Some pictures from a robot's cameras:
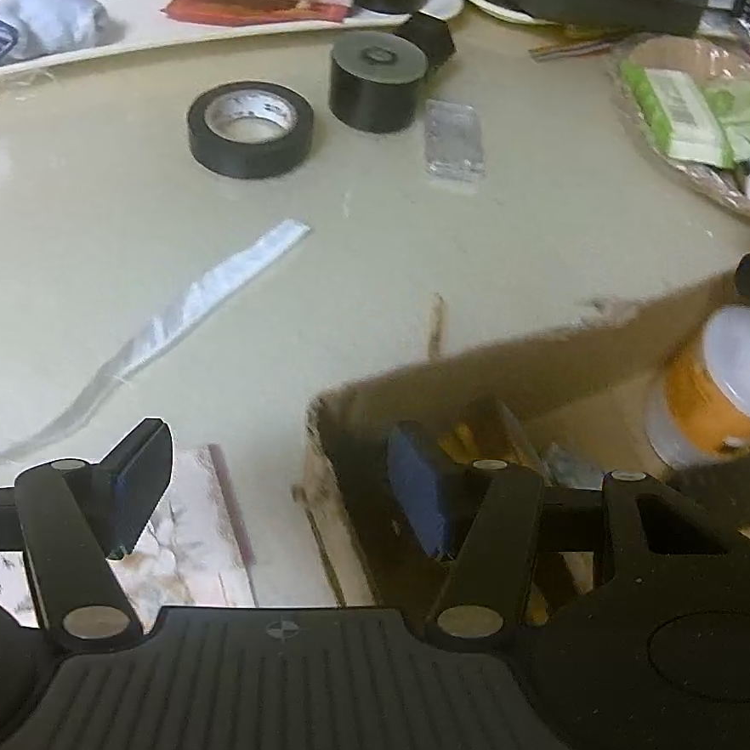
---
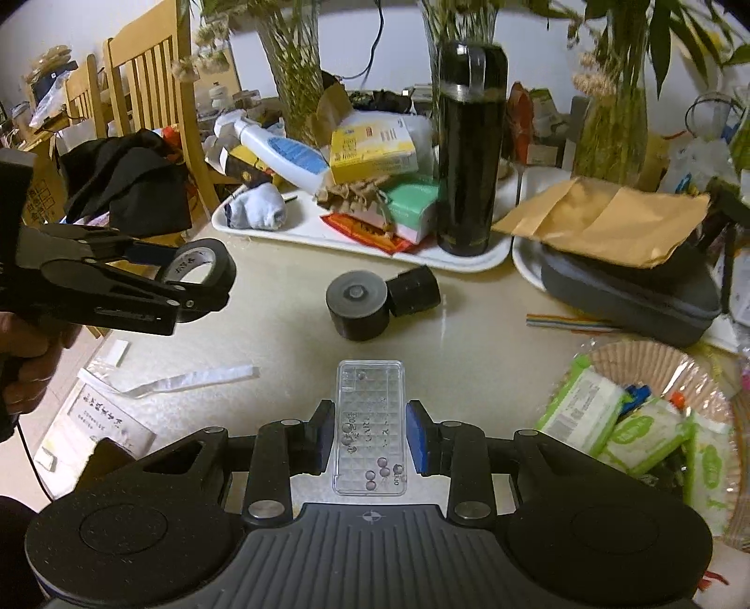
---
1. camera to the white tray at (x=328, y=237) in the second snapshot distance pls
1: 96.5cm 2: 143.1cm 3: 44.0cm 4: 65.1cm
3
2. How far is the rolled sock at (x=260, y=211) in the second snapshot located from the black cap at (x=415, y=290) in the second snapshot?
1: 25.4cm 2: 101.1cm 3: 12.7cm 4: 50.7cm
1
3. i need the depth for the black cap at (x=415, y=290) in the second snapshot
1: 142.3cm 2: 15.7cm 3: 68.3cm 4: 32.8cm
4
